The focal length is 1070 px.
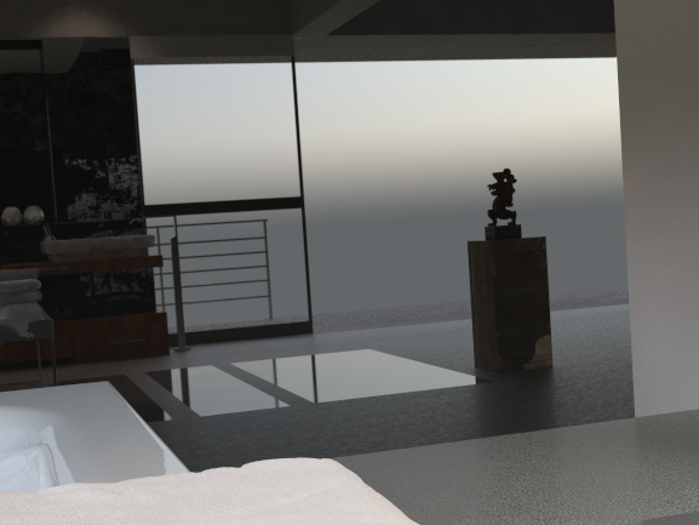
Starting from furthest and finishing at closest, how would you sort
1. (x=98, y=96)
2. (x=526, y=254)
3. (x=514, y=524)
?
(x=526, y=254), (x=98, y=96), (x=514, y=524)

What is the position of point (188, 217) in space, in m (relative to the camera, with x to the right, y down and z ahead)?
(-0.54, -0.15, 3.63)

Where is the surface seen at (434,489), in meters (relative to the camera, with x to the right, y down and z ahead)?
(0.26, 0.69, 3.26)

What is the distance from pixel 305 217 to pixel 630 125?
4.44 ft

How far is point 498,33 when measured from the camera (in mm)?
3984

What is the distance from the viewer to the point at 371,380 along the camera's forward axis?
151 inches

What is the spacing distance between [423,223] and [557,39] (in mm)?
882

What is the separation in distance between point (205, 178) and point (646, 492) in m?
1.74

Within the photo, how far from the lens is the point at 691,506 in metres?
2.89

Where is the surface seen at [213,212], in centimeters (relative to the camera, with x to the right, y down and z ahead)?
(-46, -17, 366)

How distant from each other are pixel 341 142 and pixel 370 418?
3.24 ft

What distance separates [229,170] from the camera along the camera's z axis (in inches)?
145

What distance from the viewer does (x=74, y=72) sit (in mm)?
3505

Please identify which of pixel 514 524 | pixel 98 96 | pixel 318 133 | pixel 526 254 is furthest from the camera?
pixel 526 254

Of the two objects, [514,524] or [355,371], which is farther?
[355,371]

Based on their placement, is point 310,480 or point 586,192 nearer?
point 310,480

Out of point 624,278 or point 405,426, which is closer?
point 405,426

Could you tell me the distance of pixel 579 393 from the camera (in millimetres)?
4111

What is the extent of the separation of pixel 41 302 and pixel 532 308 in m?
1.78

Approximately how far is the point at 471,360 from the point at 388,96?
1.01 meters

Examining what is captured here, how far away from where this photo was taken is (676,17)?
166 inches

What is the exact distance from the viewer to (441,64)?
12.8 feet

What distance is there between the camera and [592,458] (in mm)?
3529
